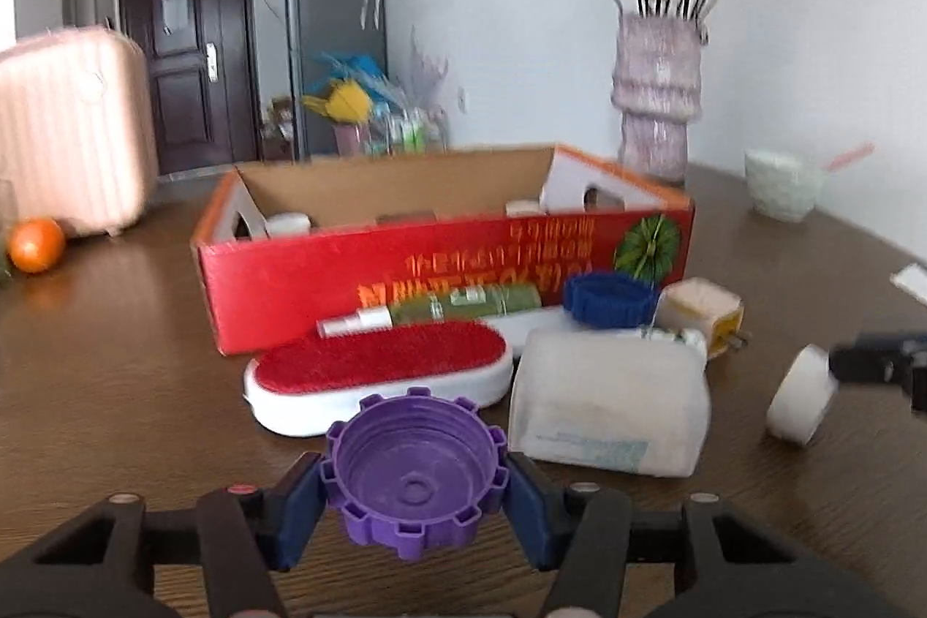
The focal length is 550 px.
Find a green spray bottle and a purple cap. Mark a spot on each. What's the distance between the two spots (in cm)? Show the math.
Green spray bottle: at (439, 309), depth: about 30.4 cm
Purple cap: at (415, 477), depth: about 14.9 cm
Difference across the image: about 5.4 cm
Depth difference = 30.4 - 14.9 = 15.5 cm
Straight-line distance = sqrt(difference across the image^2 + depth difference^2) = sqrt(5.4^2 + 15.5^2) = 16.4 cm
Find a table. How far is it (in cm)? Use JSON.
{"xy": [52, 415], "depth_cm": 26.6}
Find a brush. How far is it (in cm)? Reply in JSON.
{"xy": [380, 372], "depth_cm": 25.1}
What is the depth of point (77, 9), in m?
2.90
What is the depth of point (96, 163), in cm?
51.1
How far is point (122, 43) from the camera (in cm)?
47.5
